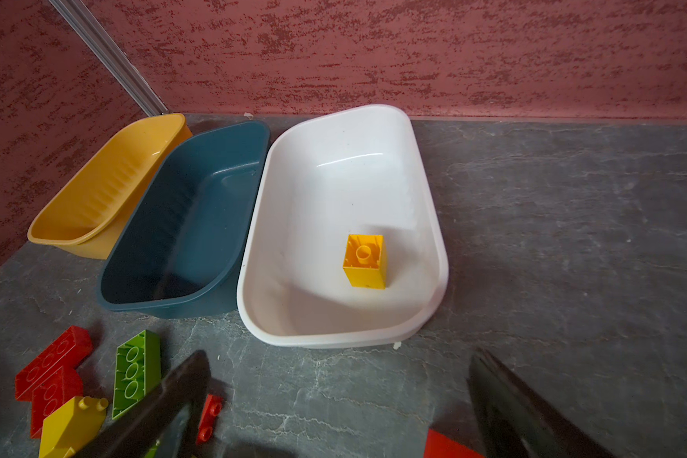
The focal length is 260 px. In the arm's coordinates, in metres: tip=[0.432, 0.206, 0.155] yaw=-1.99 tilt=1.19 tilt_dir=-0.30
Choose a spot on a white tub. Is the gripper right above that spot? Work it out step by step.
White tub: at (343, 181)
Where the gripper would land: (384, 414)
Offset right in the picture ~ -0.022 m
Offset up in the picture ~ 0.229 m
Picture right, in the arm's axes = (cos(yaw), sin(yaw)) = (cos(-1.99), sin(-1.99)) = (-0.407, -0.913)
Picture up, in the arm's axes = (-sin(yaw), cos(yaw)) = (0.913, -0.407)
Move = offset right * picture right + offset up * picture up = -0.022 * (-0.407, -0.913) + 0.229 * (0.913, -0.407) = (0.218, -0.073) m
Goal = tip + move = (0.432, 0.206) + (0.218, -0.073) = (0.650, 0.133) m
Distance to move = sqrt(0.218**2 + (-0.073)**2) = 0.230 m
Lined up (within 0.02 m)? 0.230 >= 0.02, so no
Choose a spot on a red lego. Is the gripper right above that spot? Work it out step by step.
Red lego: at (71, 347)
Where the gripper would land: (384, 414)
Offset right in the picture ~ -0.328 m
Offset up in the picture ~ 0.062 m
Picture right, in the arm's axes = (cos(yaw), sin(yaw)) = (cos(-1.99), sin(-1.99)) = (-0.407, -0.913)
Picture up, in the arm's axes = (-sin(yaw), cos(yaw)) = (0.913, -0.407)
Move = offset right * picture right + offset up * picture up = -0.328 * (-0.407, -0.913) + 0.062 * (0.913, -0.407) = (0.190, 0.274) m
Goal = tip + move = (0.432, 0.206) + (0.190, 0.274) = (0.622, 0.480) m
Distance to move = sqrt(0.190**2 + 0.274**2) = 0.333 m
Lined up (within 0.02 m)? 0.333 >= 0.02, so no
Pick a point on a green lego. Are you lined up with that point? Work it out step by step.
Green lego: at (137, 364)
Where the gripper would land: (384, 414)
Offset right in the picture ~ -0.228 m
Offset up in the picture ~ 0.041 m
Picture right, in the arm's axes = (cos(yaw), sin(yaw)) = (cos(-1.99), sin(-1.99)) = (-0.407, -0.913)
Picture up, in the arm's axes = (-sin(yaw), cos(yaw)) = (0.913, -0.407)
Move = offset right * picture right + offset up * picture up = -0.228 * (-0.407, -0.913) + 0.041 * (0.913, -0.407) = (0.130, 0.191) m
Goal = tip + move = (0.432, 0.206) + (0.130, 0.191) = (0.562, 0.397) m
Distance to move = sqrt(0.130**2 + 0.191**2) = 0.231 m
Lined up (within 0.02 m)? 0.231 >= 0.02, so no
